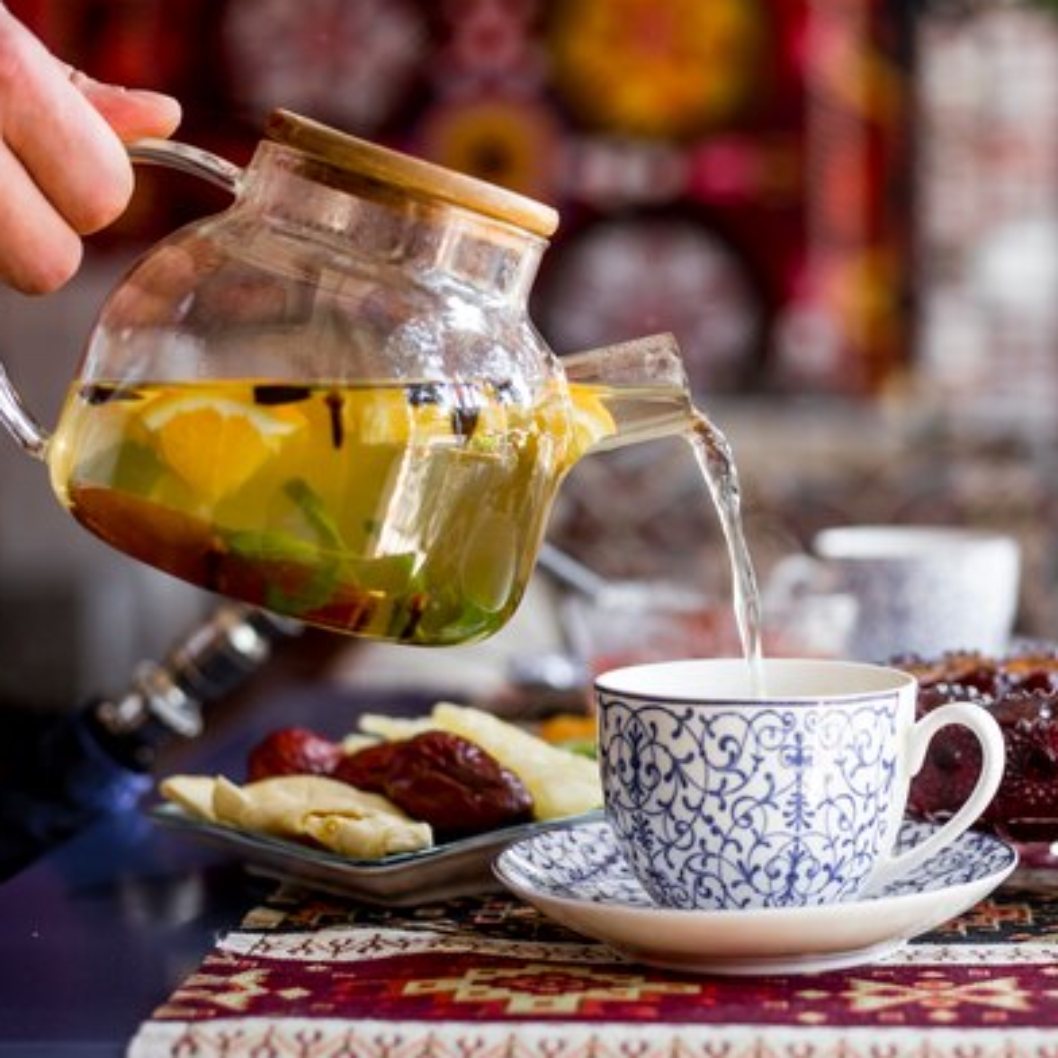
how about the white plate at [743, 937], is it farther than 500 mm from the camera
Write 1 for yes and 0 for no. 1
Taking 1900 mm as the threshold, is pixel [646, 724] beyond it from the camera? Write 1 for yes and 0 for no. 0
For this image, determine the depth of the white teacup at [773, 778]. Roughly 892 mm.
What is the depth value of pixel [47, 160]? Roughly 945 mm.
